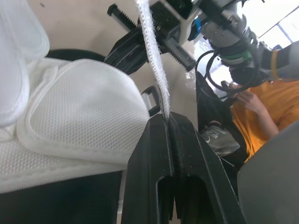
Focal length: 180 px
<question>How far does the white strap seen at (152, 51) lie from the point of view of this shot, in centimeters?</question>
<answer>approximately 7.4 cm</answer>
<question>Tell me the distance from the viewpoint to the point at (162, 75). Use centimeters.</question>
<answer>approximately 7.9 cm</answer>
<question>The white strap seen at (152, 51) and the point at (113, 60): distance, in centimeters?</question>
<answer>approximately 11.6 cm</answer>
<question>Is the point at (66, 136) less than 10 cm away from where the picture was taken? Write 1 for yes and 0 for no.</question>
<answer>1</answer>
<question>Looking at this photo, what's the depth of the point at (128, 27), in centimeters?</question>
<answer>approximately 21.4 cm</answer>
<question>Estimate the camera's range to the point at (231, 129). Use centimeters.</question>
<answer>approximately 85.5 cm</answer>
